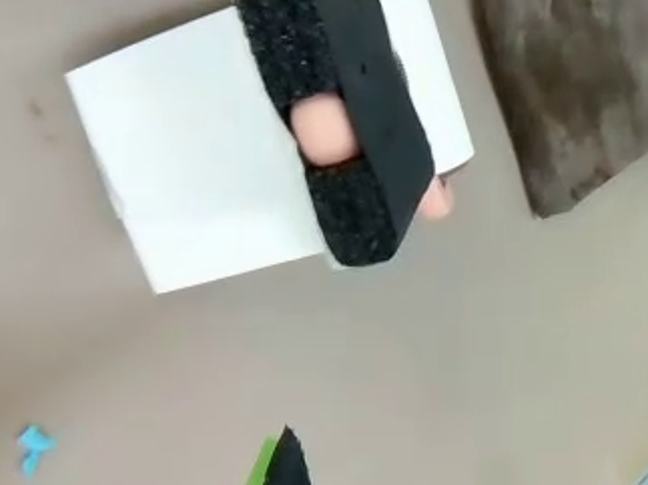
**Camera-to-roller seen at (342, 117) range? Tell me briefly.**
Around 18.9 cm.

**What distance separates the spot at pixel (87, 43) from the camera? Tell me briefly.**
Estimated at 29.1 cm.

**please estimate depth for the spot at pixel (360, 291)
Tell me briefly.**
Depth: 37.3 cm.

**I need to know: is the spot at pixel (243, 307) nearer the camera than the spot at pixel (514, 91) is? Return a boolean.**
true

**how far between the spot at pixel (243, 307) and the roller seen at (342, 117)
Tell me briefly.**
Roughly 17.0 cm.

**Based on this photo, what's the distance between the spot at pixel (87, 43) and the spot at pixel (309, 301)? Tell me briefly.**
Close to 16.1 cm.

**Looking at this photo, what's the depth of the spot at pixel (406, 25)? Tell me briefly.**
Roughly 30.4 cm from the viewpoint.

